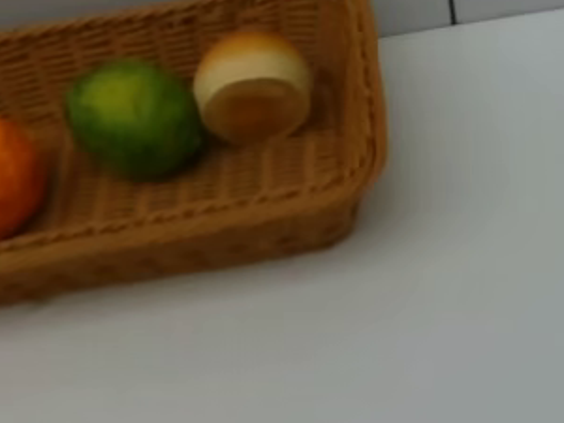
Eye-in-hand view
The green fruit at column 130, row 115 is roughly 0.067 metres across.
